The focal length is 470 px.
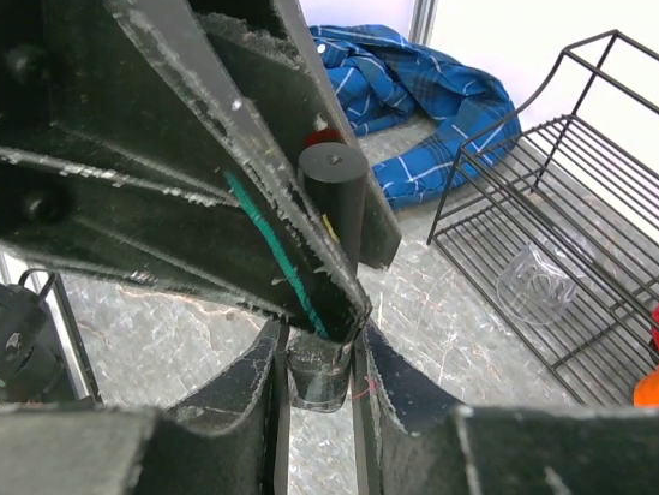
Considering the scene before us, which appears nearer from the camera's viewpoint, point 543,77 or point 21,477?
point 21,477

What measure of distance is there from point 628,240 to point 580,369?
223 mm

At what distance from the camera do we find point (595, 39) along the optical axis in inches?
19.19

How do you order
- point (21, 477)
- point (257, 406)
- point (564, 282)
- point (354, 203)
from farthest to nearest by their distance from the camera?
1. point (564, 282)
2. point (354, 203)
3. point (257, 406)
4. point (21, 477)

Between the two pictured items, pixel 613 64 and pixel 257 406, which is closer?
pixel 257 406

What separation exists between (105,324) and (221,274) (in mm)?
507

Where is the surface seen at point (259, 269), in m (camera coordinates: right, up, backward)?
(-0.015, -0.005, -0.100)

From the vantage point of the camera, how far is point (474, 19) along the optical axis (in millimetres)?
781

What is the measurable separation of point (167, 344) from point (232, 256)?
47.4 cm

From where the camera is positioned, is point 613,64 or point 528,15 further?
point 528,15

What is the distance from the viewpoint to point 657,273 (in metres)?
0.607

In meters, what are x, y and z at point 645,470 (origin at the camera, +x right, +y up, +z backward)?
(0.022, -0.016, -0.032)

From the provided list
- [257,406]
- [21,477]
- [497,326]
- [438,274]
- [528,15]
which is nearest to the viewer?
[21,477]

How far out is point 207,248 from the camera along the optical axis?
0.102m

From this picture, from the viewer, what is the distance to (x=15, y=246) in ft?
0.331

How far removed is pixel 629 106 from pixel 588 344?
0.327m

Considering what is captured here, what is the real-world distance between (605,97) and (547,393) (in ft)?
1.365

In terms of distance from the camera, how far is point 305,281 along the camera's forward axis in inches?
3.85

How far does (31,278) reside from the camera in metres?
0.511

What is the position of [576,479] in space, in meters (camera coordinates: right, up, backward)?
(0.017, -0.016, -0.032)

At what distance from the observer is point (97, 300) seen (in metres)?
0.563

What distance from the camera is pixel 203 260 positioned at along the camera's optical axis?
10.4 centimetres

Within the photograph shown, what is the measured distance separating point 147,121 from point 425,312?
50.8 cm
